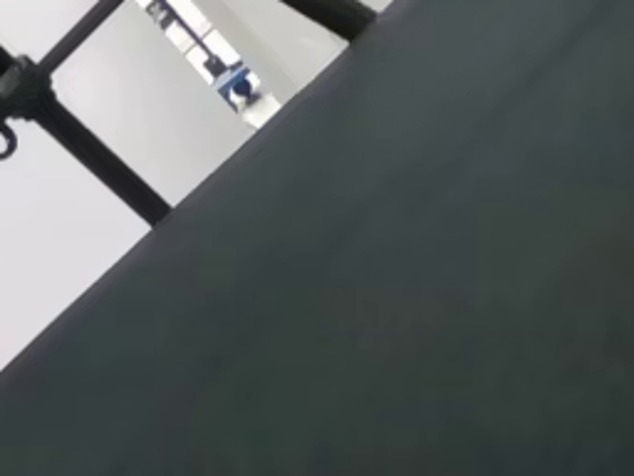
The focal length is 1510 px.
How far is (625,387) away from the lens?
21.8 cm

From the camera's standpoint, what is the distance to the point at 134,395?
422mm

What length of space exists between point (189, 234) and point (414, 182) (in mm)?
178

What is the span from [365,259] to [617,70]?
77 mm

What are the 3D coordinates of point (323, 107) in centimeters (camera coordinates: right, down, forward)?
(0.2, -5.1, 59.7)

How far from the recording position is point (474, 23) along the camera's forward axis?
52.8 centimetres

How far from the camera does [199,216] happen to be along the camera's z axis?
583mm

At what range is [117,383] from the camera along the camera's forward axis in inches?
17.59

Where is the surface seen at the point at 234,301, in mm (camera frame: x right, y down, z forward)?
(-23, 18, 432)

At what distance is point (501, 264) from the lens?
0.301 meters

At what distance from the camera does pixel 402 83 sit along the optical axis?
20.77 inches

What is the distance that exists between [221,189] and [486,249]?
29.6 cm

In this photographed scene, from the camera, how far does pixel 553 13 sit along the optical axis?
45.3 cm

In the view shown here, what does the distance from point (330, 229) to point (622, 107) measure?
0.387ft

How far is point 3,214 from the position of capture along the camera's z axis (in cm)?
239.4

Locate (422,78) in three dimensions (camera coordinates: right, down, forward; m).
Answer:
(0.035, -0.054, 0.512)
